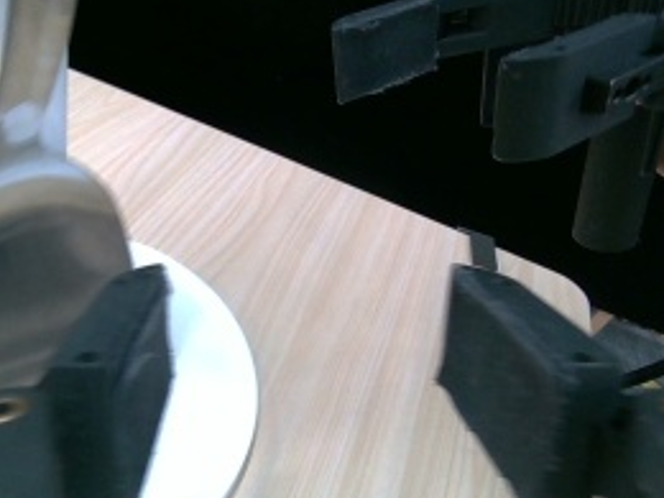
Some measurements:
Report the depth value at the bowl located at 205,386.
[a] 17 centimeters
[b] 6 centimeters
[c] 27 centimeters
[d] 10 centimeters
c
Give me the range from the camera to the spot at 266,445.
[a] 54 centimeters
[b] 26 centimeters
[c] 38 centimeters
b
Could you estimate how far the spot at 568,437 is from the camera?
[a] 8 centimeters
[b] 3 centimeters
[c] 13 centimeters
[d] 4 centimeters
a
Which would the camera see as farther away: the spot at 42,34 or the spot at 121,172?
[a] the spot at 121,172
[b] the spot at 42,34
a
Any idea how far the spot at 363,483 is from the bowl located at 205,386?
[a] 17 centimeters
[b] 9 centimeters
b
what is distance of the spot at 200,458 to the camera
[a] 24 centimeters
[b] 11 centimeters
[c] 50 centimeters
a
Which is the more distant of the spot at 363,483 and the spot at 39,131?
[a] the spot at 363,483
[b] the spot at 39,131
a
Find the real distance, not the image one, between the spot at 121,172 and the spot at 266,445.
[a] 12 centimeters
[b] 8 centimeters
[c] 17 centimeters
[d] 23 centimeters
d
